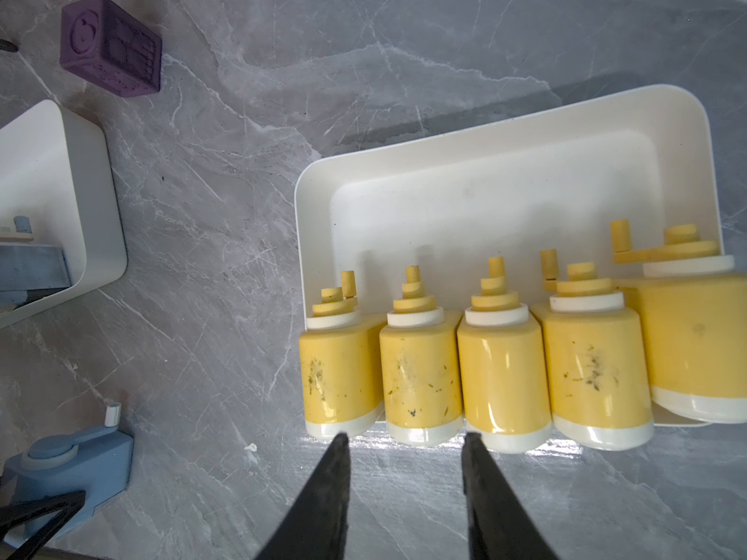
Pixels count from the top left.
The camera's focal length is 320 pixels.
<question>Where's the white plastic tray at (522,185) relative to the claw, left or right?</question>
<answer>Going by the photo, right.</answer>
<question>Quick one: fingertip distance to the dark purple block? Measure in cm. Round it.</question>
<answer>About 43 cm.</answer>
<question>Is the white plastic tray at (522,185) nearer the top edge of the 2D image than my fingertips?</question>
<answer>Yes.</answer>
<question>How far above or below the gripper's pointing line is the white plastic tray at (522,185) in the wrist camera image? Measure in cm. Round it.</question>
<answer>Looks like 3 cm up.</answer>
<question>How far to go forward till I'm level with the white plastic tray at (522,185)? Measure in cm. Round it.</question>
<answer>That'd be 18 cm.</answer>
